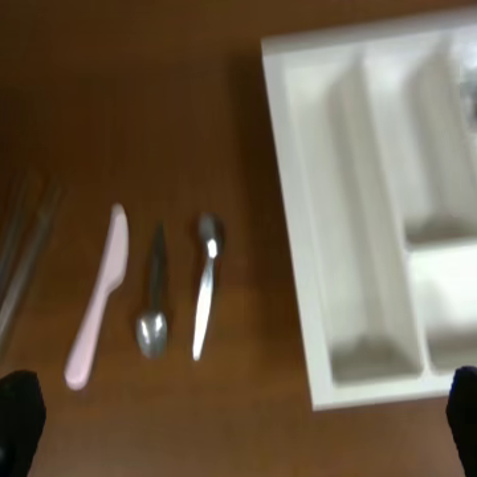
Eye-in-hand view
Q1. Let me know the depth of the spoon at pixel (x=151, y=325). (Unit: centimetres) Digits only.
A1. 40.7

Q2. Camera view: the spoon at pixel (x=151, y=325) left or right of the gripper?
A2. left

